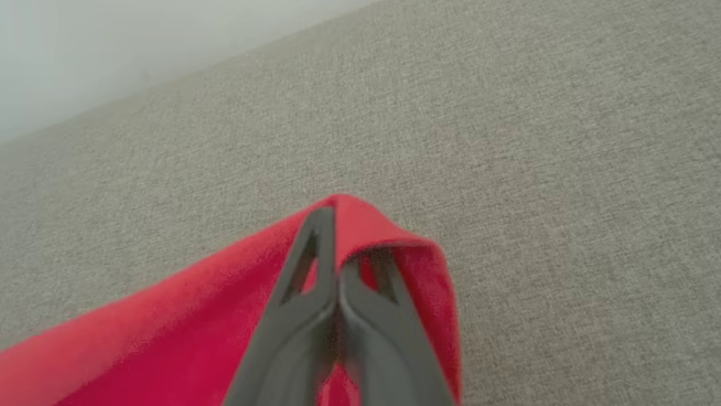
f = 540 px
How far away does the spot at (237,66) sit from the point where this was shot?
1) 240 millimetres
2) 152 millimetres
3) 379 millimetres
4) 600 millimetres
Answer: 3
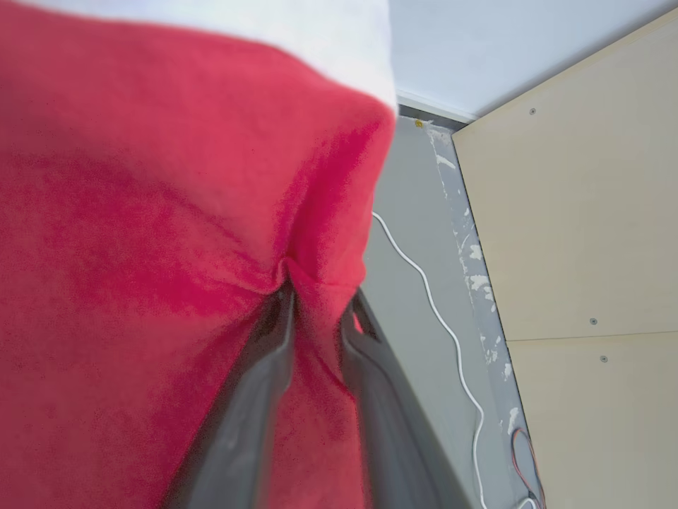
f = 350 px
How far away does the spot at (432,60) sit from the point where this was shot?
1) 904 millimetres
2) 634 millimetres
3) 1836 millimetres
4) 1288 millimetres
Answer: 2
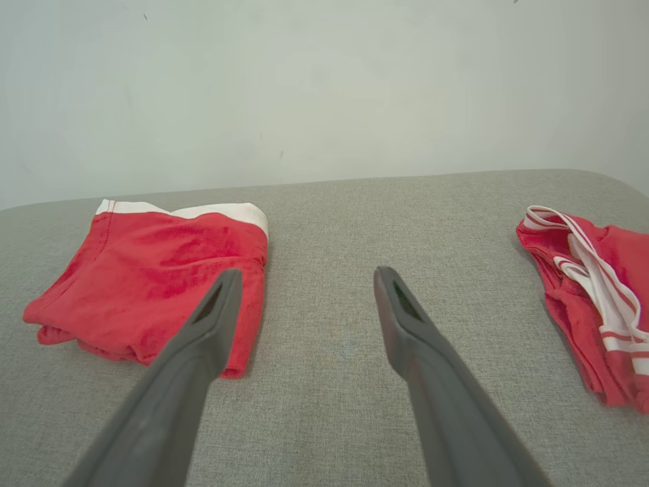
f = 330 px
How far away does the garment @ (157,276) sit from the point where this was shot?
1) 116 millimetres
2) 254 millimetres
3) 53 millimetres
4) 559 millimetres
Answer: 2
